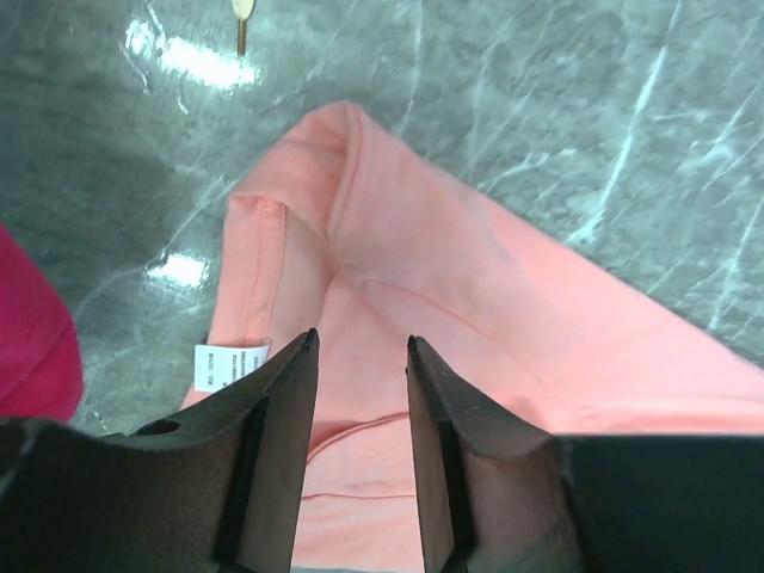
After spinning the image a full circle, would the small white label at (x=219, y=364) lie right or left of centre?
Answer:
left
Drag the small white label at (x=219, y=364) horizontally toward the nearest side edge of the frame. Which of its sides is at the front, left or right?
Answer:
left
